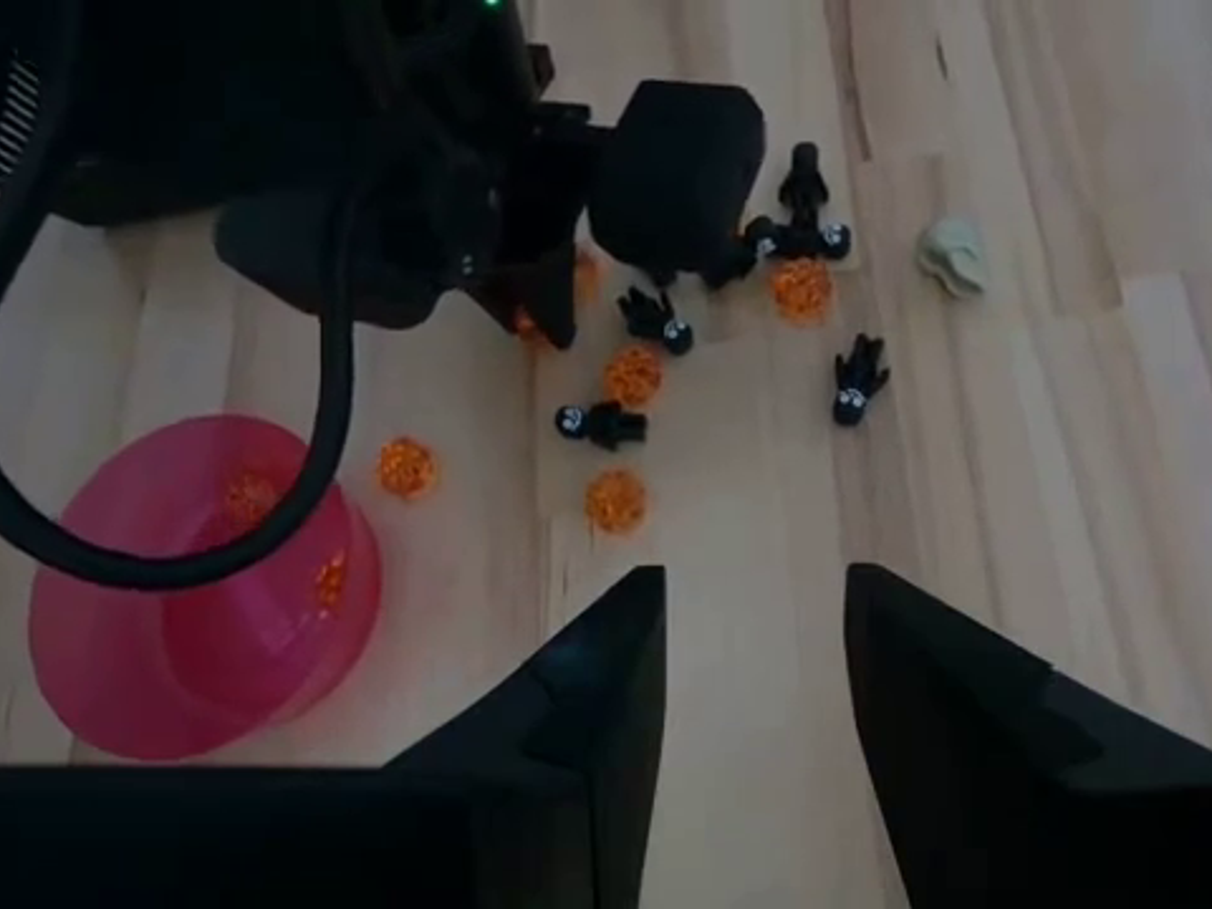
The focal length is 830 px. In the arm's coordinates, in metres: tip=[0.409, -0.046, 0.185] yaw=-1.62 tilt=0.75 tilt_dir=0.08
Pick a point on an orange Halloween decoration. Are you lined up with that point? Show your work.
Orange Halloween decoration: at (617, 493)
Where the gripper would land, going straight down: (770, 719)
Error right in the image ≈ -0.054 m
Error up in the image ≈ 0.082 m
Image right, in the arm's axes = (cos(yaw), sin(yaw)) = (cos(-1.62), sin(-1.62)) = (-0.049, -0.999)
Image up, in the arm's axes = (-sin(yaw), cos(yaw)) = (0.999, -0.049)
Move = error right · image right + error up · image up = -0.054 · (-0.049, -0.999) + 0.082 · (0.999, -0.049) = (0.085, 0.050) m
New position = tip + move = (0.409, -0.046) + (0.085, 0.050) = (0.494, 0.004) m
Length of the move = √(0.085² + 0.050²) = 0.099 m
Lined up (within 0.02 m)? 0.099 ≥ 0.02, so no
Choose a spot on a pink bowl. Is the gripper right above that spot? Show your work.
Pink bowl: at (172, 670)
Where the gripper would land, going straight down: (770, 719)
Error right in the image ≈ -0.226 m
Error up in the image ≈ 0.019 m
Image right, in the arm's axes = (cos(yaw), sin(yaw)) = (cos(-1.62), sin(-1.62)) = (-0.049, -0.999)
Image up, in the arm's axes = (-sin(yaw), cos(yaw)) = (0.999, -0.049)
Move = error right · image right + error up · image up = -0.226 · (-0.049, -0.999) + 0.019 · (0.999, -0.049) = (0.030, 0.225) m
New position = tip + move = (0.409, -0.046) + (0.030, 0.225) = (0.439, 0.179) m
Length of the move = √(0.030² + 0.225²) = 0.227 m
Lined up (within 0.02 m)? 0.227 ≥ 0.02, so no
